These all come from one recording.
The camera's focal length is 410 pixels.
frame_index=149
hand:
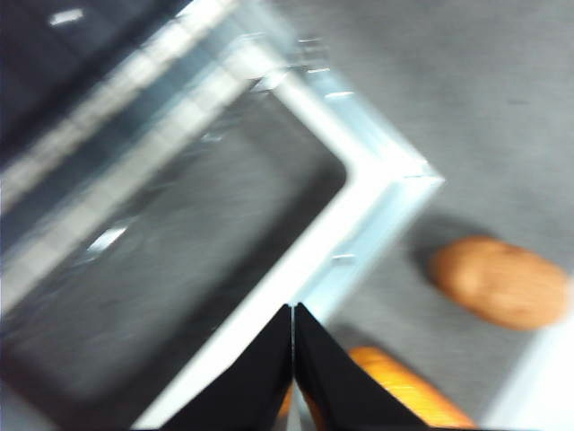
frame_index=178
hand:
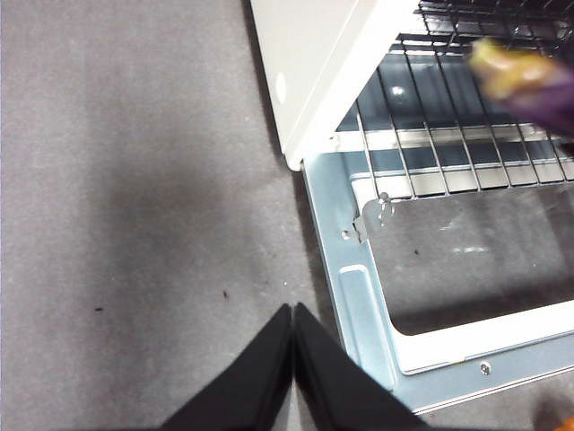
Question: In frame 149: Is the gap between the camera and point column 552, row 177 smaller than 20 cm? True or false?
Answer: false

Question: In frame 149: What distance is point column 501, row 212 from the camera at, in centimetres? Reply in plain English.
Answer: Point column 501, row 212 has a depth from the camera of 33.3 cm.

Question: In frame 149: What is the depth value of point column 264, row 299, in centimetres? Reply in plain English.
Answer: The distance from the camera to point column 264, row 299 is 28.2 cm.

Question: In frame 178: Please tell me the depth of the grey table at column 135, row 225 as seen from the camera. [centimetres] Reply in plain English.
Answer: The z-distance from the camera to the grey table at column 135, row 225 is 26.7 cm.

